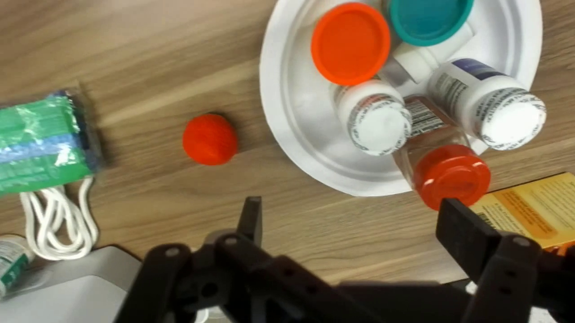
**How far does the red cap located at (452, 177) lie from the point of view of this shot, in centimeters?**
20.3 centimeters

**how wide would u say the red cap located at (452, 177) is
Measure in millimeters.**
42 millimeters

